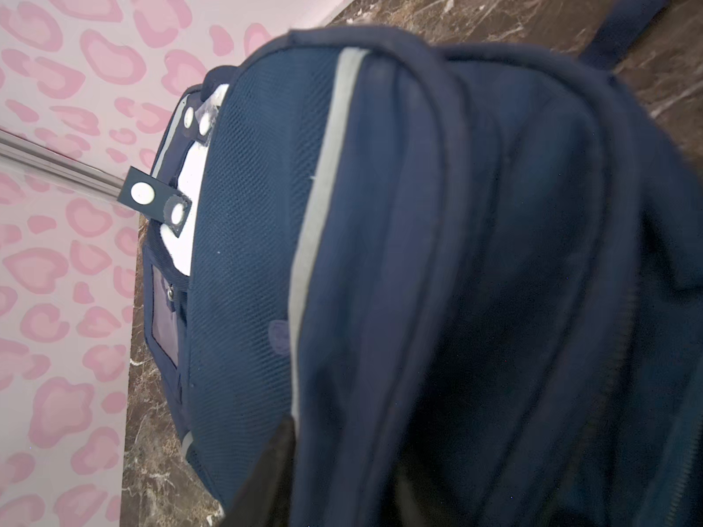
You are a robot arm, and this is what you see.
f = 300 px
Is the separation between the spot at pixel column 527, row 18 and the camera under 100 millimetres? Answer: No
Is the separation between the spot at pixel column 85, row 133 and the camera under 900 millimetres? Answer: Yes
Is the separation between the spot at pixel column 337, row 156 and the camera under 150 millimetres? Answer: Yes
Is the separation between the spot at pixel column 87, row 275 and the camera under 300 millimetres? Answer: No
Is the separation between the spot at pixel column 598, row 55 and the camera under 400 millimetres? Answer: Yes
